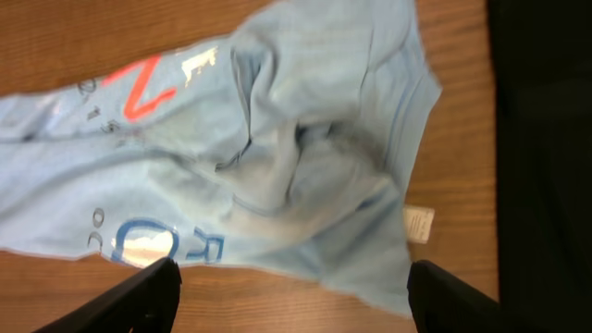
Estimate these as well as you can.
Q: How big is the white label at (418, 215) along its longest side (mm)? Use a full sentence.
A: The overall length of the white label at (418, 215) works out to 29 mm.
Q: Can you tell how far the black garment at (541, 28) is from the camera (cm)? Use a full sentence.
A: The black garment at (541, 28) has a depth from the camera of 19.0 cm.
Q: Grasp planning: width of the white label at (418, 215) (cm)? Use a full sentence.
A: Width-wise, the white label at (418, 215) comes in at 2.0 cm.
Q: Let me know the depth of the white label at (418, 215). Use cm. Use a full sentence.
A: In this image, the depth of the white label at (418, 215) is roughly 23.2 cm.
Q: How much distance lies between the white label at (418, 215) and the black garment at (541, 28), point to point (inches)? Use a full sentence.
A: Measured in 3D, the distance from the white label at (418, 215) to the black garment at (541, 28) is 5.8 in.
